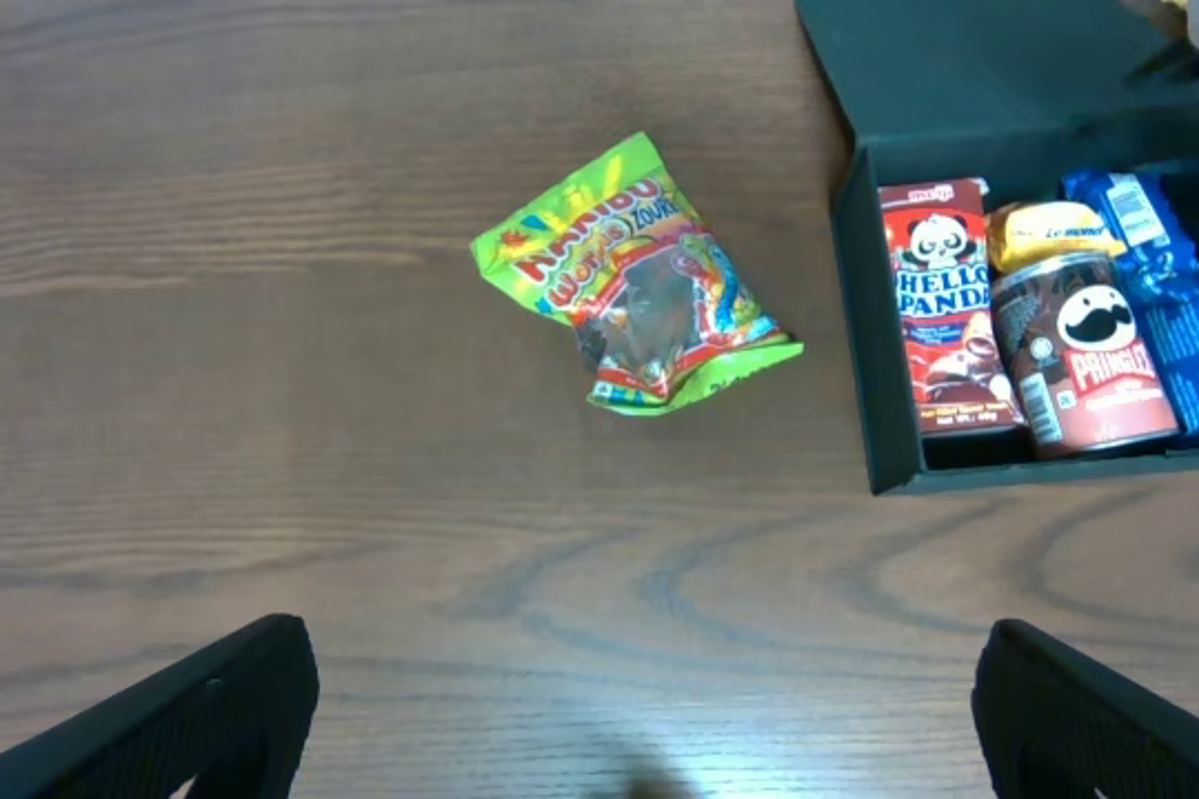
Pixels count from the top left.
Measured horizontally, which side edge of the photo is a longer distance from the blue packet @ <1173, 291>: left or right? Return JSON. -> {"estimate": "left"}
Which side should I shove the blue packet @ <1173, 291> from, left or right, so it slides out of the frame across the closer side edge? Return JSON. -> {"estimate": "left"}
